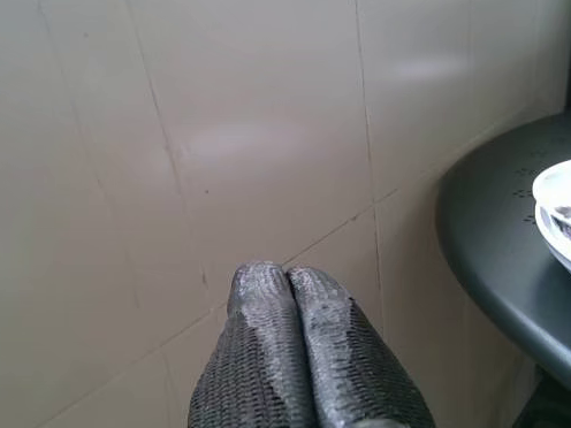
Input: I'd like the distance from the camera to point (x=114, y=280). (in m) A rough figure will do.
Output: About 0.25 meters.
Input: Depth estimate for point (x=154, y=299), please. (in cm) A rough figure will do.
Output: About 28 centimeters.
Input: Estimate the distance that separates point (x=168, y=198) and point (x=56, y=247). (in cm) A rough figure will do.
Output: Roughly 7 centimeters in a straight line.
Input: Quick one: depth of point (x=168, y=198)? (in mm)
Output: Around 271 millimeters.
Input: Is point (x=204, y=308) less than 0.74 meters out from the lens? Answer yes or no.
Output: Yes
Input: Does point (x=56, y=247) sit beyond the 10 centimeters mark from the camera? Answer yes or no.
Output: Yes
